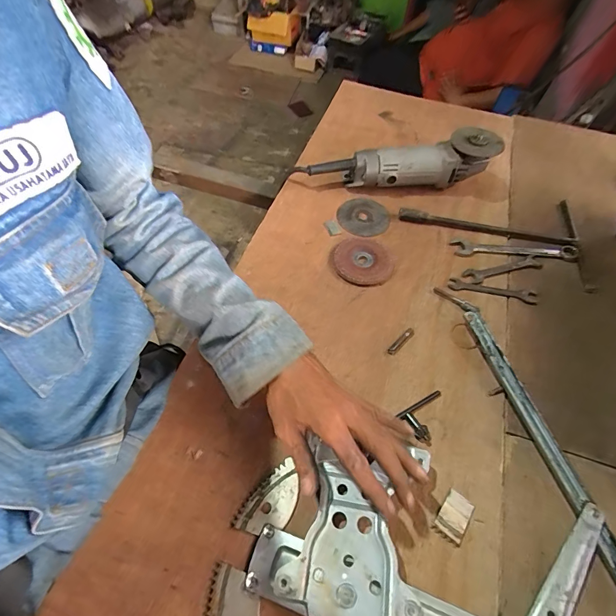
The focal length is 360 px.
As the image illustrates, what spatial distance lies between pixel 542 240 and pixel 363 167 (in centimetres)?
31.3

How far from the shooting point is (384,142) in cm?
72.5

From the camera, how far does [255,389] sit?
348 mm

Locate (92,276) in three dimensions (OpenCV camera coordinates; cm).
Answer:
(-15.0, -2.2, 24.9)

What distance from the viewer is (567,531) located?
353 millimetres

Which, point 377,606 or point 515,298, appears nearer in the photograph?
point 377,606

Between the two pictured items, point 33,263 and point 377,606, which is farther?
point 377,606

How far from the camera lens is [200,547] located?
33.7cm

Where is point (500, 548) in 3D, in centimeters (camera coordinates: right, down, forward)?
(19.1, 23.8, 35.4)

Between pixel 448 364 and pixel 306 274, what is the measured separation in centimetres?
23.0

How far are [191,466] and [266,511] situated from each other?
0.302ft

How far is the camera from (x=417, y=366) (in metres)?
0.448

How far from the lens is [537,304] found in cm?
51.0

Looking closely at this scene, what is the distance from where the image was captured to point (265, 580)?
323mm

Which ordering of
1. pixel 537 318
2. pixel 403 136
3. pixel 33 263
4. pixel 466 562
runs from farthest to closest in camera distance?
1. pixel 403 136
2. pixel 537 318
3. pixel 466 562
4. pixel 33 263

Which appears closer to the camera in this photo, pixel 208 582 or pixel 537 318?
pixel 208 582

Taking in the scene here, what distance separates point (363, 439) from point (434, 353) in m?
0.191

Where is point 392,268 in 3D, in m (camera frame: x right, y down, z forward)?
(0.124, -0.058, 0.525)

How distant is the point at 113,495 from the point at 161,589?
98mm

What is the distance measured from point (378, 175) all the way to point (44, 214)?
1.625 ft

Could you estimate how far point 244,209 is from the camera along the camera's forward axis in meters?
1.989

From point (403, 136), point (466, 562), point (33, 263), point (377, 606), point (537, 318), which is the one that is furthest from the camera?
point (403, 136)

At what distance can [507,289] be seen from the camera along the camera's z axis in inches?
20.45
